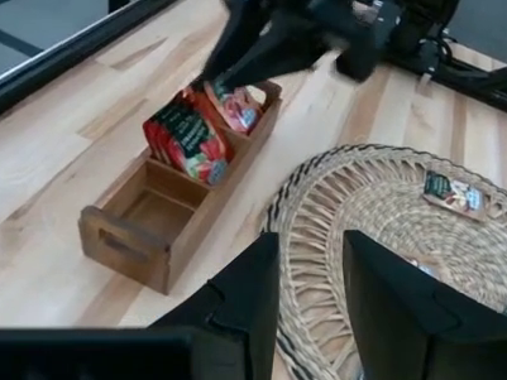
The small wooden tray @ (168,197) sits 28.6 cm from the gripper's fingertips.
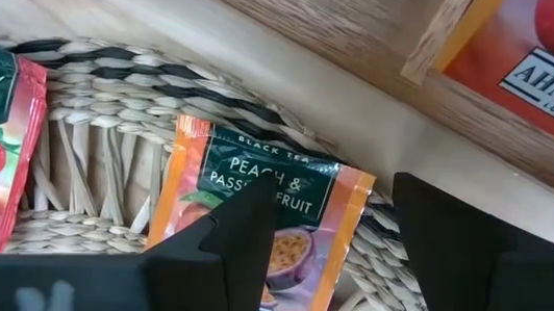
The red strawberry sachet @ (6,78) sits 11.8 cm from the gripper's fingertips.
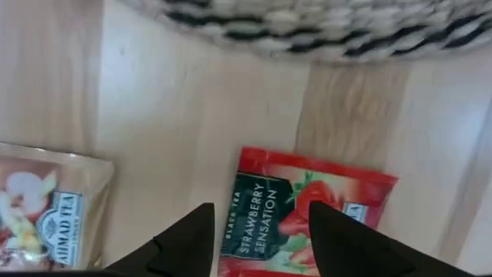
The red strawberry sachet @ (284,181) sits 2.8 cm from the gripper's fingertips.
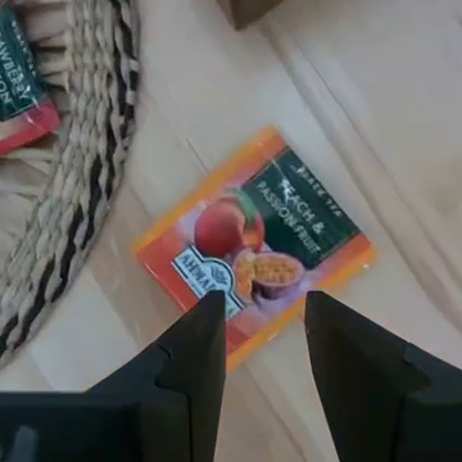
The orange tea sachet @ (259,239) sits 5.8 cm from the gripper's fingertips.
